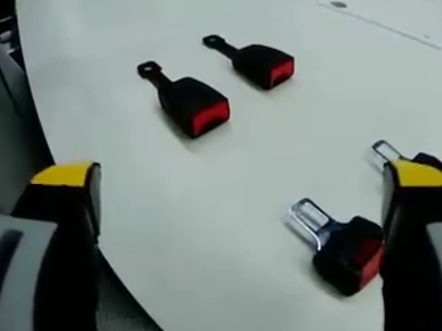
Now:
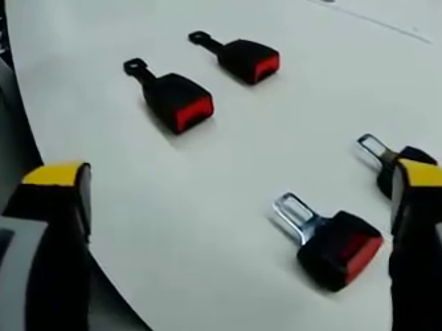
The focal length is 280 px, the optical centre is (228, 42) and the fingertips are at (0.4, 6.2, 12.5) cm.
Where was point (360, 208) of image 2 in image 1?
[374, 213]
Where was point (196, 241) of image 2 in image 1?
[212, 246]
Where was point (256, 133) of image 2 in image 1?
[271, 138]
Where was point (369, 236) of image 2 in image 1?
[380, 240]
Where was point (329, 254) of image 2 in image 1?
[344, 258]
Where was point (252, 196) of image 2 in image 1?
[267, 202]
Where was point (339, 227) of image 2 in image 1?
[354, 231]
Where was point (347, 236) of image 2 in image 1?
[362, 240]
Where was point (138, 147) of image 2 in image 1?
[153, 151]
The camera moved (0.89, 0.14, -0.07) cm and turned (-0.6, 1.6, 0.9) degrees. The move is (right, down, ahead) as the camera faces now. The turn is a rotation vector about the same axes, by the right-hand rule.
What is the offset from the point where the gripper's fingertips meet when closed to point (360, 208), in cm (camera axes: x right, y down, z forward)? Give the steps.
In image 1: (374, 213)
Lens distortion: too large to triangulate
Depth by eye ≈ 17.9 cm
Right of the camera ≈ 10.7 cm
Down from the camera ≈ 13.5 cm
Offset = (right, down, depth) − fingertips = (10.7, 13.5, 17.9) − (0.4, 6.2, 12.5) = (10.3, 7.3, 5.4) cm
Would closing now pinch that exact spot? no
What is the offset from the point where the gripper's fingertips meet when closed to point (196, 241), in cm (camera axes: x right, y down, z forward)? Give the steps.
In image 1: (212, 246)
Lens distortion: too large to triangulate
Depth by eye ≈ 16.2 cm
Right of the camera ≈ -2.3 cm
Down from the camera ≈ 14.2 cm
Offset = (right, down, depth) − fingertips = (-2.3, 14.2, 16.2) − (0.4, 6.2, 12.5) = (-2.7, 8.0, 3.7) cm
Would closing now pinch that exact spot? no
